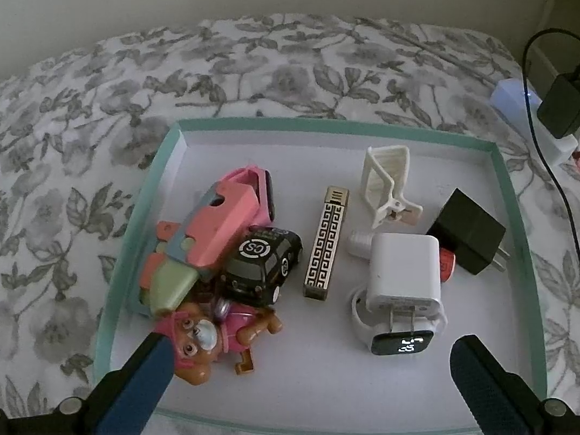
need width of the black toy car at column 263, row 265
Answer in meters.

It measures about 0.035 m.

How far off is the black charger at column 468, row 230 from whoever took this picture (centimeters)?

The black charger at column 468, row 230 sits about 21.6 cm away.

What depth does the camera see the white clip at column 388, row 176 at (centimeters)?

About 20.9 cm.

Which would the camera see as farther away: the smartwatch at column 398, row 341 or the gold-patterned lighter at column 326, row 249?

The gold-patterned lighter is further away.

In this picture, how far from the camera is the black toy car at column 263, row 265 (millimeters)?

The black toy car at column 263, row 265 sits about 178 mm away.

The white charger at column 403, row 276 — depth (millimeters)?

179 mm from the camera.

